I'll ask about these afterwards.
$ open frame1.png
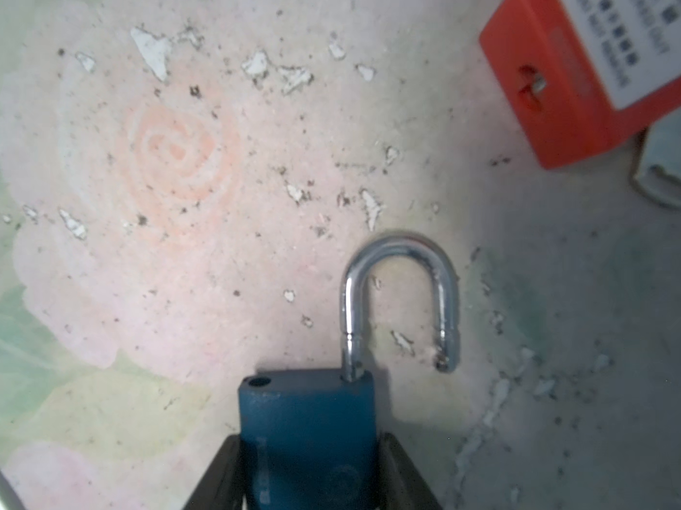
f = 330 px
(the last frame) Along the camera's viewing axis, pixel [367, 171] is 0.095m out.
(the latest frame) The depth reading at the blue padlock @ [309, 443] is 0.085m.
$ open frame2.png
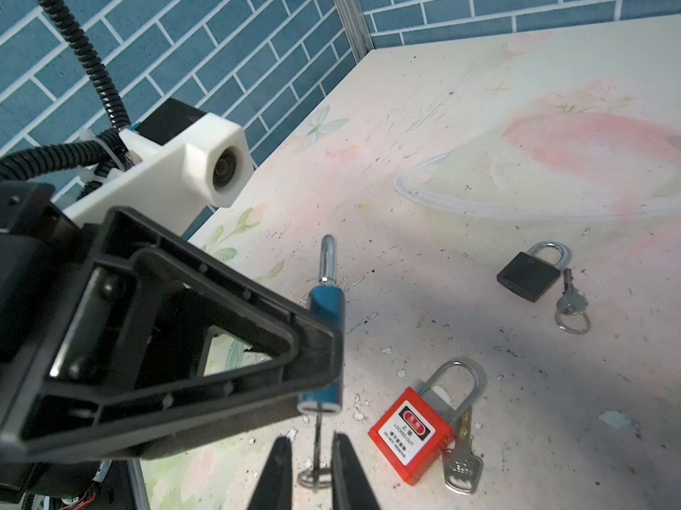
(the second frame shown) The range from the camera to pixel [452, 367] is 0.264m.
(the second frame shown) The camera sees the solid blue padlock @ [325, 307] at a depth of 0.104m.
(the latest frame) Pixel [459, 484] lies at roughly 0.218m from the camera.
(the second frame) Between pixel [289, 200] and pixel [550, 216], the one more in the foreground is pixel [550, 216].
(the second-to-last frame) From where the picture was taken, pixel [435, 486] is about 0.101m away.
